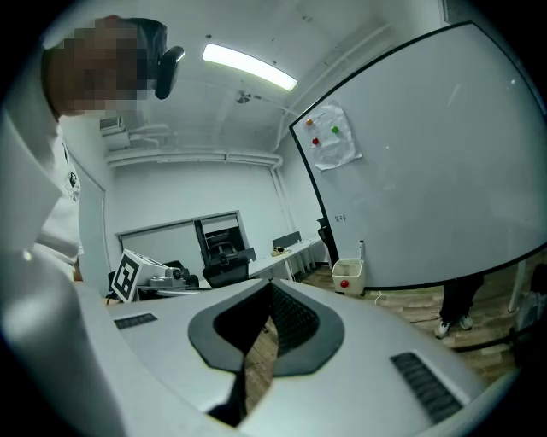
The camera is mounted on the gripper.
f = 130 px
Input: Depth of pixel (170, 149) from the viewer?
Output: Roughly 1.64 m.
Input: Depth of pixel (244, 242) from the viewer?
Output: Roughly 2.58 m.
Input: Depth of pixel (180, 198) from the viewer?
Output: Roughly 2.01 m.
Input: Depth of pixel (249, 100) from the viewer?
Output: Roughly 1.31 m.
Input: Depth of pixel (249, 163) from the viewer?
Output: Roughly 2.83 m.
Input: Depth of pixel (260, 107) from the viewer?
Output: Roughly 2.19 m.
